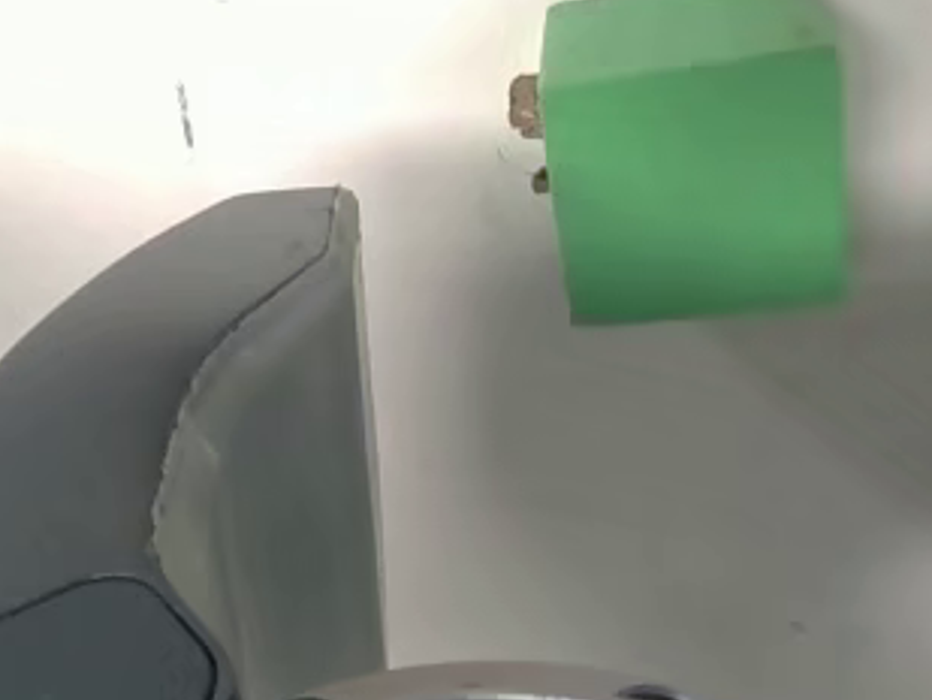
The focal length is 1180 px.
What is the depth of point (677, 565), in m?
0.250
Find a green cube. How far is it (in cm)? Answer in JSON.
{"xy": [692, 98], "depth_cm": 15.9}
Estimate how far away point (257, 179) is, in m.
0.221
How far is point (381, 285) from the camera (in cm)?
22.8
